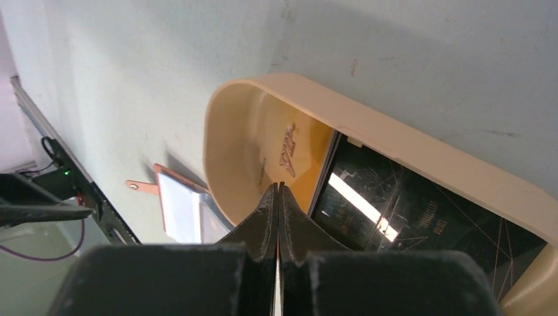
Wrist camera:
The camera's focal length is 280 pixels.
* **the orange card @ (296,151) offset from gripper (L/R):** Right by 1.1 centimetres.
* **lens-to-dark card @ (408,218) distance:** 13.4 centimetres.
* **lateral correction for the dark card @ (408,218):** Right by 6.2 centimetres.
